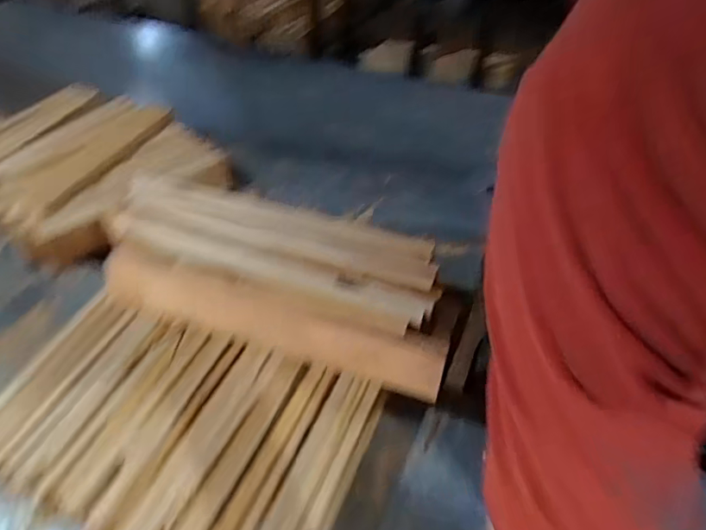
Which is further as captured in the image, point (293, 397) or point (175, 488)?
point (293, 397)

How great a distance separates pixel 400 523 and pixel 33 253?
705 millimetres

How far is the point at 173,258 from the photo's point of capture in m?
0.704

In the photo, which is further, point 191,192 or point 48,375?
point 191,192

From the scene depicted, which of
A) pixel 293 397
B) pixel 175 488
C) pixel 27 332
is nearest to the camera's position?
pixel 175 488

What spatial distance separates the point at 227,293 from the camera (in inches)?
26.27

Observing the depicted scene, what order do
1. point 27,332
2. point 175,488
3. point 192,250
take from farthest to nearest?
point 27,332 > point 192,250 > point 175,488

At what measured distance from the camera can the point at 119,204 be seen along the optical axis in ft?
2.960

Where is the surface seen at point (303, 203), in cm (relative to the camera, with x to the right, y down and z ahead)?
(-9.7, -12.0, 101.1)

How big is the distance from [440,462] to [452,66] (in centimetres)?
153.1

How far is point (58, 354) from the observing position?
26.54 inches

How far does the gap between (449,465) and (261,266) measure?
0.348m

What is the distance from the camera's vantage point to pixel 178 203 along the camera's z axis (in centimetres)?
77.5

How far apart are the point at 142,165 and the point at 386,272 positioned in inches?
21.72

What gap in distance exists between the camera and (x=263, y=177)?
1070 mm

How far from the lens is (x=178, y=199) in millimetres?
781

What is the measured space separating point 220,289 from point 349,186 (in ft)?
1.547

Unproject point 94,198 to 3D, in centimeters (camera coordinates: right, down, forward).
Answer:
(-45.1, -11.5, 90.3)

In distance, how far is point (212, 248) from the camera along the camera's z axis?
0.713m

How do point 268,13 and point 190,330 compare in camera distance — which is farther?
point 268,13

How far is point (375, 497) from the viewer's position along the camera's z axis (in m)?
0.616

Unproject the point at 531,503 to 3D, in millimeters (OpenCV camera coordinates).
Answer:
(73, 98, 212)

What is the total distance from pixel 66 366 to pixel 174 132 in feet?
1.800
